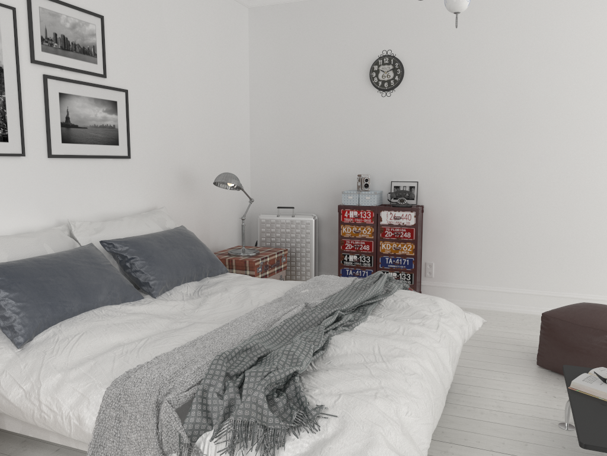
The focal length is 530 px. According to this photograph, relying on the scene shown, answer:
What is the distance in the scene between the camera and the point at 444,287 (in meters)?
4.92

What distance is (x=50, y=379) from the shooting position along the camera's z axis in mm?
2062

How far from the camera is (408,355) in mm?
2250

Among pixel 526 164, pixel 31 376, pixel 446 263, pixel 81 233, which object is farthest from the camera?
pixel 446 263

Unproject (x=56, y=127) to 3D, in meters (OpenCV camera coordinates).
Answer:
(-1.50, -0.61, 3.20)

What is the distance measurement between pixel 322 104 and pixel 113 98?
7.13 ft

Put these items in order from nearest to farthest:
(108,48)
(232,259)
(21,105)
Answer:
(21,105) → (108,48) → (232,259)

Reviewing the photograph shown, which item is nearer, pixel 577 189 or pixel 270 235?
pixel 577 189

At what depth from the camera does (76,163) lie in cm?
336

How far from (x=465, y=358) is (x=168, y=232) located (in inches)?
86.5

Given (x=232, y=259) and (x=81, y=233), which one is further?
(x=232, y=259)

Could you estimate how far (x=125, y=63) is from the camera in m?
3.73

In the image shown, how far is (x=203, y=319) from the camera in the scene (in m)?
2.79

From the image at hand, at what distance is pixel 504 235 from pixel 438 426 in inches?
97.4

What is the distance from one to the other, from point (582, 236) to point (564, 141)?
2.67 feet

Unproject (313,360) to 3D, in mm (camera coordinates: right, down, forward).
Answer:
(40, 545, 2164)

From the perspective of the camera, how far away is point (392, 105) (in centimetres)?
492

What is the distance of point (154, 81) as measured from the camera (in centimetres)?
404

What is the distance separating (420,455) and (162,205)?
3034 millimetres

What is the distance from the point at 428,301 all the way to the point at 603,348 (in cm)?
103

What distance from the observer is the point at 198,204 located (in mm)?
4673

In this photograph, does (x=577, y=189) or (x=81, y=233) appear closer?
(x=81, y=233)

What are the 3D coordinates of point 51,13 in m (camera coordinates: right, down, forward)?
(-1.50, -1.27, 3.13)
